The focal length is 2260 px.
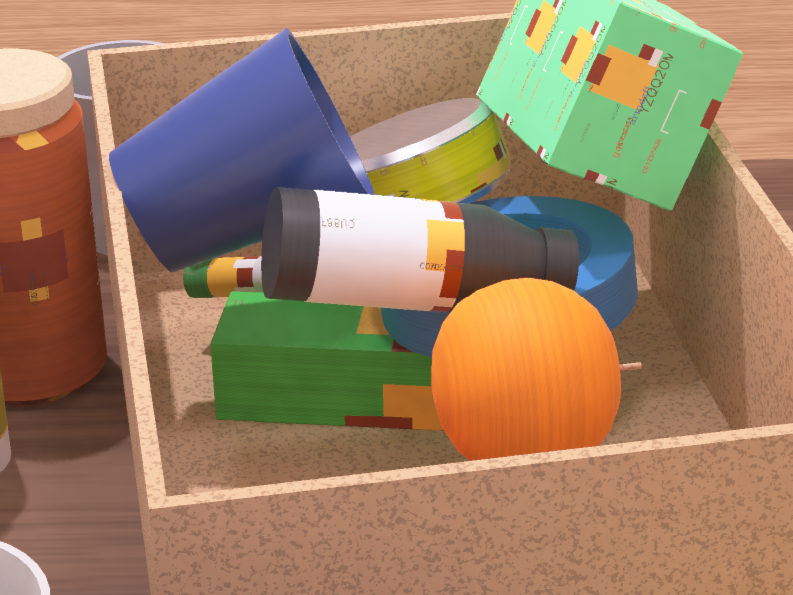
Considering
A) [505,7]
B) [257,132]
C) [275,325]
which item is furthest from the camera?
[505,7]

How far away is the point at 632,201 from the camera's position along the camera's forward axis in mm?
1100

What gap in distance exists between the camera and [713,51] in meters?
0.924

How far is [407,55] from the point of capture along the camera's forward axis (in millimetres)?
1074

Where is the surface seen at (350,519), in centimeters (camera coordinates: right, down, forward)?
(-1.5, 7.2, 74.0)

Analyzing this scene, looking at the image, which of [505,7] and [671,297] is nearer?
[671,297]

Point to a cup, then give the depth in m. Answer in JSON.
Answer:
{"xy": [235, 156], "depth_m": 0.911}

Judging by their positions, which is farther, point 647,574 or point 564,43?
point 564,43

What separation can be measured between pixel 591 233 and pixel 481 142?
68 mm

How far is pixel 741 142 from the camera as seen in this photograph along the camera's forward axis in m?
2.934

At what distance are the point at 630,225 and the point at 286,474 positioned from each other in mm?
251

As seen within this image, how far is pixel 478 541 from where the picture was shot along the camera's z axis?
0.753m

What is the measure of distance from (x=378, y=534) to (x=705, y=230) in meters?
0.292

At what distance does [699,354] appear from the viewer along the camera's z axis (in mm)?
1009

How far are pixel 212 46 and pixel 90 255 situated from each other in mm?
125

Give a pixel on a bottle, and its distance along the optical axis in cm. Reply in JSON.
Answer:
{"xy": [400, 250], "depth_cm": 87.7}

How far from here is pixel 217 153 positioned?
2.994 feet

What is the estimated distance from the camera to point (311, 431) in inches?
38.51

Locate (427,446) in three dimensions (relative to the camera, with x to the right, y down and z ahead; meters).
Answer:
(0.013, 0.064, 0.966)
